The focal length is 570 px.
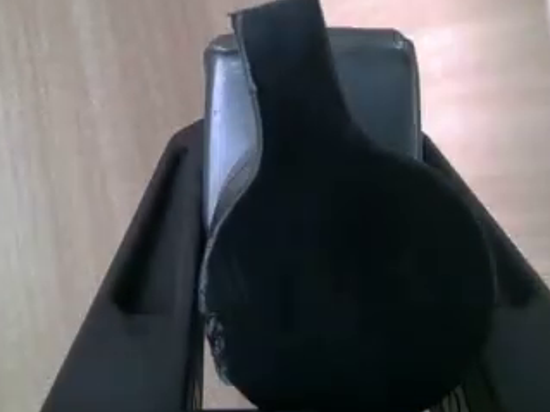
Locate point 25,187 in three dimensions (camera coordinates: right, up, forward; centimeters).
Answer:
(-13.9, 1.1, 30.7)

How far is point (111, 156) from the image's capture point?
1.134ft

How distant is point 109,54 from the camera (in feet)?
1.124

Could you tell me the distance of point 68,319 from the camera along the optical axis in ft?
1.078

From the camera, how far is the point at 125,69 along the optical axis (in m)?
0.351

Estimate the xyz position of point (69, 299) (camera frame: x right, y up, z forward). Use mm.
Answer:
(-120, -54, 329)

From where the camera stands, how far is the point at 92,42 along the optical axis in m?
0.334

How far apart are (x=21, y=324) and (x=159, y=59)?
0.612ft

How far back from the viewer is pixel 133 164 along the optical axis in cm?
35.8

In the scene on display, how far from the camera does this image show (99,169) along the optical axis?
1.116 feet

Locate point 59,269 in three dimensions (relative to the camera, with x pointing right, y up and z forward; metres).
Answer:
(-0.125, -0.037, 0.324)

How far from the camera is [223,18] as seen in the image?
1.348ft

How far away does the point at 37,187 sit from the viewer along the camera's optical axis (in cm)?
31.2
